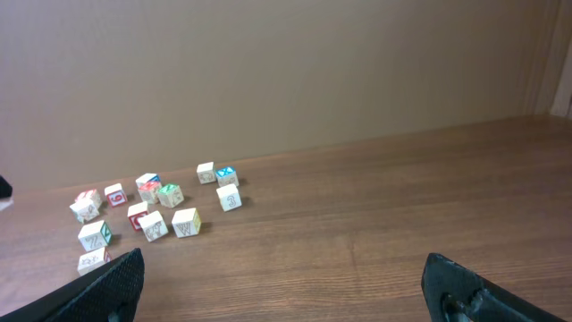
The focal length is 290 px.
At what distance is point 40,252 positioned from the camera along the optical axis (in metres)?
0.451

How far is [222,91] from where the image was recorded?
0.579 m

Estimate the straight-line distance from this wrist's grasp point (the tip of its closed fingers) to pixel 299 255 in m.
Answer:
0.271

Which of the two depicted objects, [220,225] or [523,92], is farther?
[523,92]

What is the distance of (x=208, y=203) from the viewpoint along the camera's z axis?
496 millimetres

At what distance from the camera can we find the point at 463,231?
34.3 cm

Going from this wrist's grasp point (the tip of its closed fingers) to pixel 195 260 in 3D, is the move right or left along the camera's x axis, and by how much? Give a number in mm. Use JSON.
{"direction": "left", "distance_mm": 114}

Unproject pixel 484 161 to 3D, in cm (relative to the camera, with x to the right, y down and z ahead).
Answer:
(32.7, 0.2, 46.7)

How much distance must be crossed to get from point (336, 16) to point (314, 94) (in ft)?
0.477

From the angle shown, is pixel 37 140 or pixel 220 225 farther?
pixel 37 140

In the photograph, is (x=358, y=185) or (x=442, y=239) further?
(x=358, y=185)

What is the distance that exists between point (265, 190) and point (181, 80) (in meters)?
0.276

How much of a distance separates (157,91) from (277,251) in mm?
410

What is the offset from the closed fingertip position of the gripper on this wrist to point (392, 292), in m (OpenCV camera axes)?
(0.109, 0.097, 0.191)

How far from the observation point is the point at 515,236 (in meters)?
0.321

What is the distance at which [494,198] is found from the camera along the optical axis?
1.265 feet

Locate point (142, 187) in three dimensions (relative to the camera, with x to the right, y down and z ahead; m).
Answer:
(-0.255, 0.049, 0.524)

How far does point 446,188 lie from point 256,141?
0.371m

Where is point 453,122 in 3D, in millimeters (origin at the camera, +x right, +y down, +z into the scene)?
(361, -81, 610)

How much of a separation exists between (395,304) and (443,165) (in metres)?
0.291

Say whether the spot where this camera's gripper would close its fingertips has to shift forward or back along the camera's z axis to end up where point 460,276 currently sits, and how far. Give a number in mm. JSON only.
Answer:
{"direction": "back", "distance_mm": 19}

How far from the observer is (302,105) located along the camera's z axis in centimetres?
59.3

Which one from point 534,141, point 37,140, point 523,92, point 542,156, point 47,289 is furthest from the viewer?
point 37,140

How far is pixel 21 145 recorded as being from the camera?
0.625 meters

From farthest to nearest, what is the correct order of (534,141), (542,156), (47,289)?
1. (534,141)
2. (542,156)
3. (47,289)

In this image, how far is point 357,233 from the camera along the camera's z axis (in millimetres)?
370

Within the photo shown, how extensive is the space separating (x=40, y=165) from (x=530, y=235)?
88.7cm
